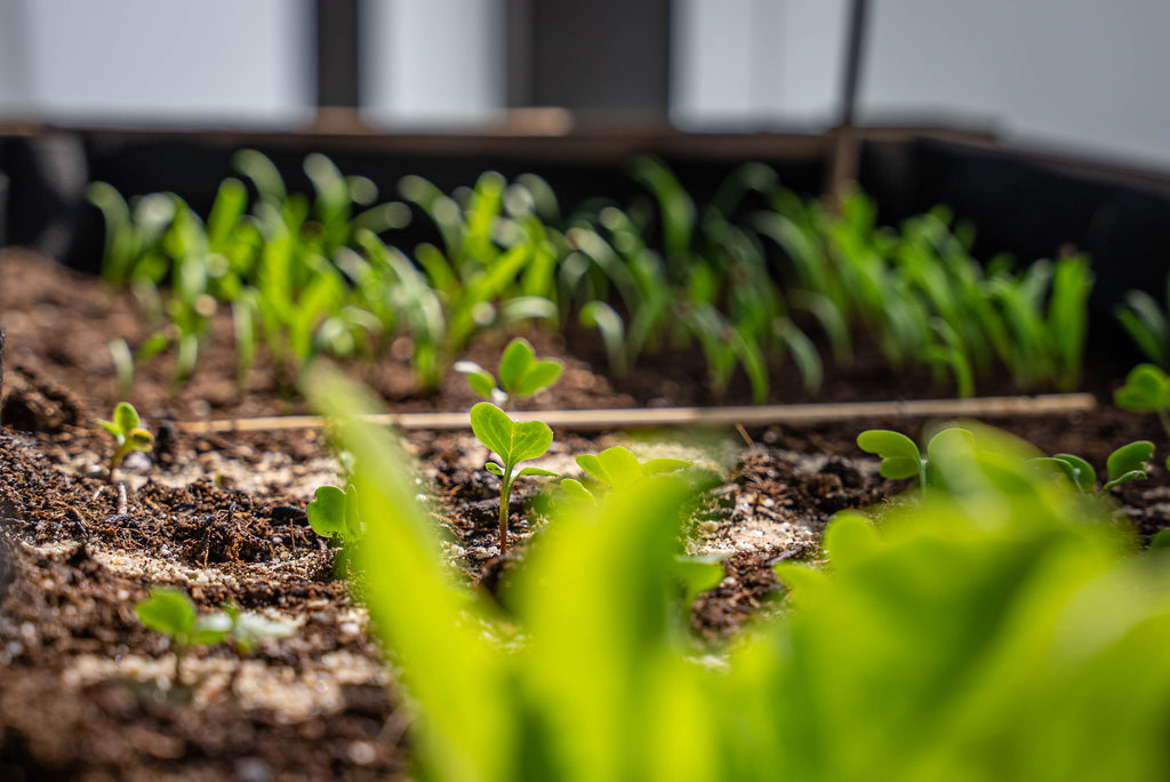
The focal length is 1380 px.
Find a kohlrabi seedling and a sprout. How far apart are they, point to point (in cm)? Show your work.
Kohlrabi seedling: at (509, 451), depth ≈ 28.7 cm
Sprout: at (127, 433), depth ≈ 34.2 cm
Gap in the image plane ≈ 9.8 cm
Depth gap = 34.2 - 28.7 = 5.5 cm
Straight-line distance = sqrt(gap in the image plane^2 + depth gap^2) = sqrt(9.8^2 + 5.5^2) = 11.2 cm
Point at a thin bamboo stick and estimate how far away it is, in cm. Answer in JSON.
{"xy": [702, 414], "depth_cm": 42.3}
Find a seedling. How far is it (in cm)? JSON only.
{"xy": [206, 625], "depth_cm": 24.9}
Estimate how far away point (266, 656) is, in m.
0.266
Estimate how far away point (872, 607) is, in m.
0.184
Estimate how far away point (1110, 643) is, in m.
0.177
